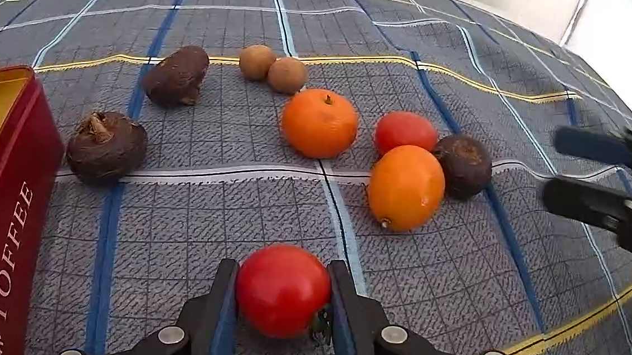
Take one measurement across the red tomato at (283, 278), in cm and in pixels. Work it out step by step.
Real size ≈ 3.0 cm
Edges: (283, 244), (283, 339)
Apparent size = 339 − 244 = 95 px
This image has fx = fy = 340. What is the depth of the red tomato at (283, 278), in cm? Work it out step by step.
Depth = focal length × real size / apparent size = 340 × 3.0 / 95 = 10.7 cm
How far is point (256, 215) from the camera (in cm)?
15.3
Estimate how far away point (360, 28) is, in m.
0.292
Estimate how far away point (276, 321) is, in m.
0.098
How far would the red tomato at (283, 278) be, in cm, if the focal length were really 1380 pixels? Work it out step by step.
Depth = focal length × real size / apparent size = 1380 × 3.0 / 95 = 43.6 cm
